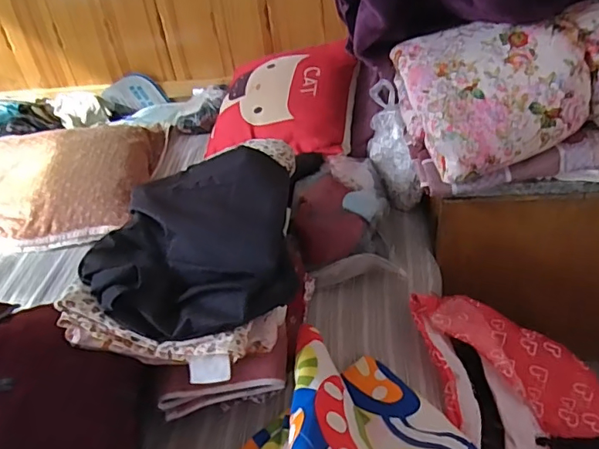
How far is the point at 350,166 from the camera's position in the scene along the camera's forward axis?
36.87 inches

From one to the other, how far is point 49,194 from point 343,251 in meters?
0.622

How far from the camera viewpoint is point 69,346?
1.981 feet

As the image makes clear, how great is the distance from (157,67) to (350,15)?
68.5 centimetres

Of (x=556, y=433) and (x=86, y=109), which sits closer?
(x=556, y=433)

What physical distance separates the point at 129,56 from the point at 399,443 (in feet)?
3.724

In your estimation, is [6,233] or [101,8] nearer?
[6,233]

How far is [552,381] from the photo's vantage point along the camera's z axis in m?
0.763

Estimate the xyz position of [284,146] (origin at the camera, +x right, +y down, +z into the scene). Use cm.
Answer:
(-2.4, -12.5, 82.1)

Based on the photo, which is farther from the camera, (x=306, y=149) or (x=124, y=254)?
(x=306, y=149)

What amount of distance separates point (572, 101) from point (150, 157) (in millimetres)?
871

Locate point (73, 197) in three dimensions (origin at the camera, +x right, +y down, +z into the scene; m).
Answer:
(-0.445, -0.053, 1.037)

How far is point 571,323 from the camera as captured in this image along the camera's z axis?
1016 millimetres

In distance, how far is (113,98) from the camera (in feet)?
4.542

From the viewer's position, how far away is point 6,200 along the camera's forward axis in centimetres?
110.5

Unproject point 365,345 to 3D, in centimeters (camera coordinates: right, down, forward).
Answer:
(10.0, 18.2, 76.9)

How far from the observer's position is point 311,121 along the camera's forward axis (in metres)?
1.043

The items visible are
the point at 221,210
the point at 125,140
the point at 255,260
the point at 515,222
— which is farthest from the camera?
the point at 125,140

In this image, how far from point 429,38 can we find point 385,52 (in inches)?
3.35

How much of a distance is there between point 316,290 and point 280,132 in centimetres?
36.4

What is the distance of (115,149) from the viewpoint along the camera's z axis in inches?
43.77

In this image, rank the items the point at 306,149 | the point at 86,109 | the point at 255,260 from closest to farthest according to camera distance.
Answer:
the point at 255,260 < the point at 306,149 < the point at 86,109

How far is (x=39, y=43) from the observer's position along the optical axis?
132.2cm
